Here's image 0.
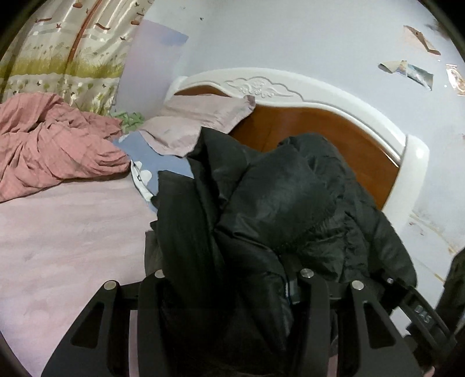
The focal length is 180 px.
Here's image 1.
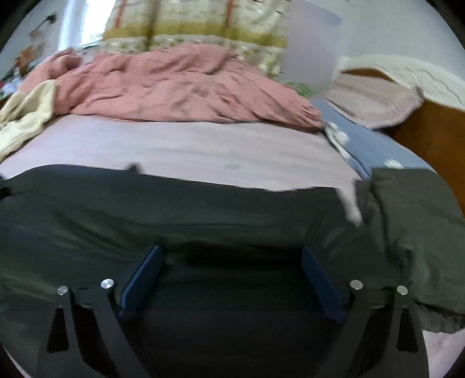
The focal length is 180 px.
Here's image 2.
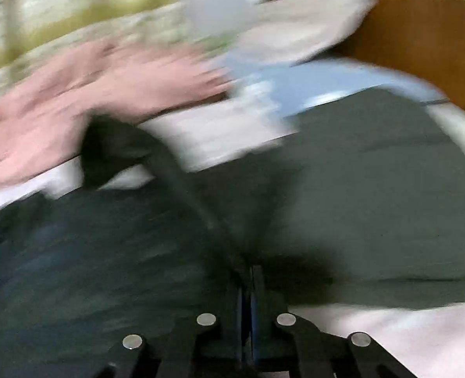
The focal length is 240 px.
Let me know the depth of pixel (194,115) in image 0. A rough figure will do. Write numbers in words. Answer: sixty-seven centimetres
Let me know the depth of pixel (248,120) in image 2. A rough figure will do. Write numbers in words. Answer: forty-five centimetres
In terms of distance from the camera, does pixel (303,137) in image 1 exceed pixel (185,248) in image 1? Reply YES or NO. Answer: YES
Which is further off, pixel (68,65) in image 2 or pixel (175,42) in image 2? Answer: pixel (175,42) in image 2
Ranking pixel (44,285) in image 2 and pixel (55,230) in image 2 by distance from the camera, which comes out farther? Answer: pixel (55,230) in image 2
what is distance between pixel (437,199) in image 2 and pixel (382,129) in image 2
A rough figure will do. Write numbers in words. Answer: eleven centimetres
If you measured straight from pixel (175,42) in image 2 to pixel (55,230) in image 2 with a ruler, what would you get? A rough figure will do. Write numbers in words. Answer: one hundred ten centimetres
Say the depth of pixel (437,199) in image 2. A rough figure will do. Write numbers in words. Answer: fifteen centimetres
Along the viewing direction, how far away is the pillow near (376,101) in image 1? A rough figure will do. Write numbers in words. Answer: forty-eight centimetres
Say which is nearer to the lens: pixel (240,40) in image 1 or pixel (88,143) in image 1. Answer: pixel (88,143) in image 1
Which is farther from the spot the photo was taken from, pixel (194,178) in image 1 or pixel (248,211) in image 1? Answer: pixel (194,178) in image 1
